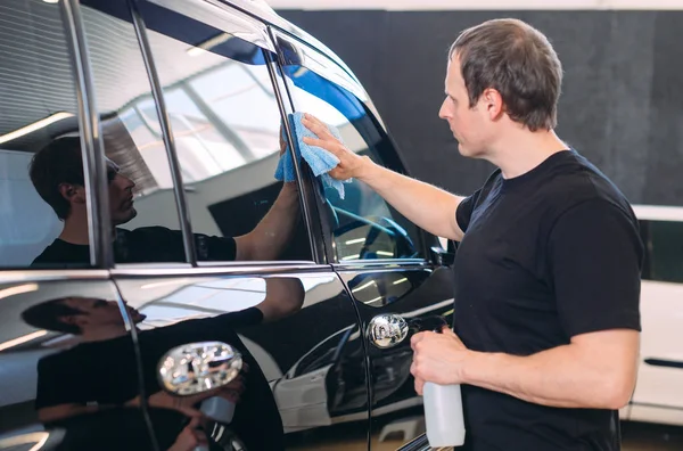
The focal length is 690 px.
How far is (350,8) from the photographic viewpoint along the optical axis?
8.00 m

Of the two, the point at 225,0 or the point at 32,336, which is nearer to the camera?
the point at 32,336

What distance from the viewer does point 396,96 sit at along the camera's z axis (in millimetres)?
8234

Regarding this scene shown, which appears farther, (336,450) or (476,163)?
(476,163)

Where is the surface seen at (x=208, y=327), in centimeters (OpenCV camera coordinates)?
(-25, 20, 133)

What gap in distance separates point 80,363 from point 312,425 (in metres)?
0.67

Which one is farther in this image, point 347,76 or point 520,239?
point 347,76

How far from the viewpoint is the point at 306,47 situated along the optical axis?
7.20 feet

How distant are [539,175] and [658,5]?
23.8 ft

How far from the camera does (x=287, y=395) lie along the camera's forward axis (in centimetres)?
152

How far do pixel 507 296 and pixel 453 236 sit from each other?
0.75m

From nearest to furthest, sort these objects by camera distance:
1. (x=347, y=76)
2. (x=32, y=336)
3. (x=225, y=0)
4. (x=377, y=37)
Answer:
(x=32, y=336) < (x=225, y=0) < (x=347, y=76) < (x=377, y=37)

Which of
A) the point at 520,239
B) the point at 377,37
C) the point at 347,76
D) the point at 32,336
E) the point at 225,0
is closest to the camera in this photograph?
the point at 32,336

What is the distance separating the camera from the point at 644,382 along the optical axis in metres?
4.44

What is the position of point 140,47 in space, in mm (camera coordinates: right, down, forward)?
(-418, -370, 1444)

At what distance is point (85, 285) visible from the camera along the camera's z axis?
1152 millimetres

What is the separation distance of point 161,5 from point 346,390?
1015 millimetres

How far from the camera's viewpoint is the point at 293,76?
6.63 feet

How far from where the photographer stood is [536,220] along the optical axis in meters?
1.46

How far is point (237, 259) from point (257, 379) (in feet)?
1.03

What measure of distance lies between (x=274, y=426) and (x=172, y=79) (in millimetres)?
784

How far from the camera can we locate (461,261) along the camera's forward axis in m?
1.61

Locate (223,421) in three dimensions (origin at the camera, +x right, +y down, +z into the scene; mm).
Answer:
(-223, 372, 1316)
